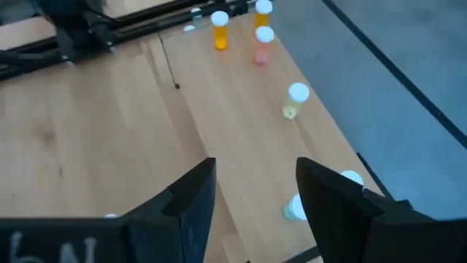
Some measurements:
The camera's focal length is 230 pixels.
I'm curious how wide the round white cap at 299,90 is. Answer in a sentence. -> The width of the round white cap at 299,90 is 2.6 centimetres.
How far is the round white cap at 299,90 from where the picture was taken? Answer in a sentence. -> Along the camera's viewing axis, the round white cap at 299,90 is 30.0 centimetres out.
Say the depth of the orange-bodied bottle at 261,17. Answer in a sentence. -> The distance from the camera to the orange-bodied bottle at 261,17 is 38.1 centimetres.
